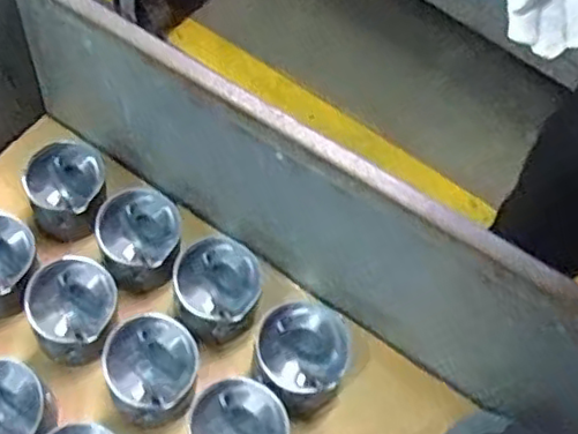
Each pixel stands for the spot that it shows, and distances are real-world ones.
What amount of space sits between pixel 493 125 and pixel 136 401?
1.010m

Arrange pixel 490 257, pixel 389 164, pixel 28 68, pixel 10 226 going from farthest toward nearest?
pixel 389 164 → pixel 28 68 → pixel 10 226 → pixel 490 257

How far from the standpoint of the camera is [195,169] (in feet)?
2.501

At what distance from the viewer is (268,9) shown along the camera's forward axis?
155.1cm

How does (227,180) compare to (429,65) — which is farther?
(429,65)

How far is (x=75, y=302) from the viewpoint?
0.704m

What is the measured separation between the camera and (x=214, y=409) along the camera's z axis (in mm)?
690

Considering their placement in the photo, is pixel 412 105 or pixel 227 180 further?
pixel 412 105

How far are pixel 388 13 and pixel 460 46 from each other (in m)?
0.167

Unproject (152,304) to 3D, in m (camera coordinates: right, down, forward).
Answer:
(-0.147, 0.093, 0.756)

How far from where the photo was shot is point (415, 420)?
0.763 metres

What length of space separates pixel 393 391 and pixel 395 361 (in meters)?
0.030

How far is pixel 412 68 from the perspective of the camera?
59.11 inches

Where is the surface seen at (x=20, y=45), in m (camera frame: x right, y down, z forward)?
(-0.302, -0.193, 0.753)

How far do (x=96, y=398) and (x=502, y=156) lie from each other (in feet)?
3.184

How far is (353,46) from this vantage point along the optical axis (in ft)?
4.955

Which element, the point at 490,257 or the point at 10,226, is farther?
the point at 10,226

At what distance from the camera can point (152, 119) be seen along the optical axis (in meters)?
0.743

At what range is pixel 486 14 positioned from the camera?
1.318 meters

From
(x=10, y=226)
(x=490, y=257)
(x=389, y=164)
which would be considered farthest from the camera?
(x=389, y=164)

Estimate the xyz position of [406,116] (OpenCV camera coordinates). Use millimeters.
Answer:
(227, -204, 1460)

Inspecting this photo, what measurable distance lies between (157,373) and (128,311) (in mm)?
89

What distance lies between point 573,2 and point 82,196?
50.5cm
